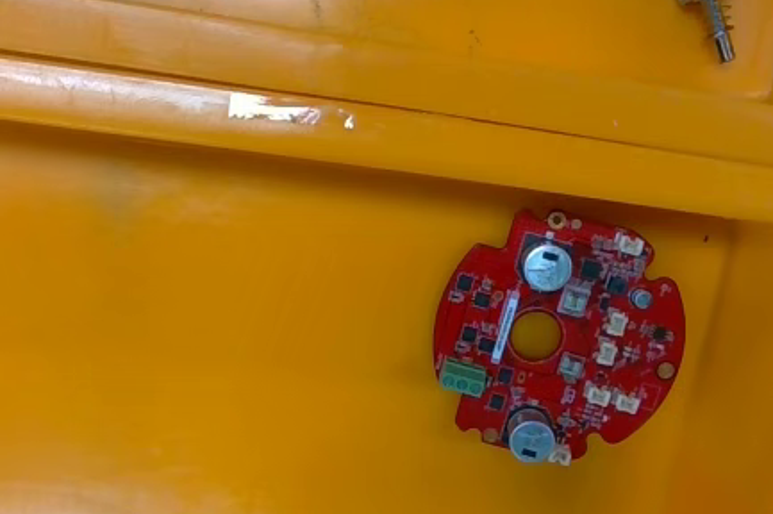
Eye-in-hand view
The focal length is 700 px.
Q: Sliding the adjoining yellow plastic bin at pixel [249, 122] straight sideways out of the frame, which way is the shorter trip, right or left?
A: Left
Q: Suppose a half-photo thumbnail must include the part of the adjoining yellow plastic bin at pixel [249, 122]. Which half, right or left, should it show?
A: Left
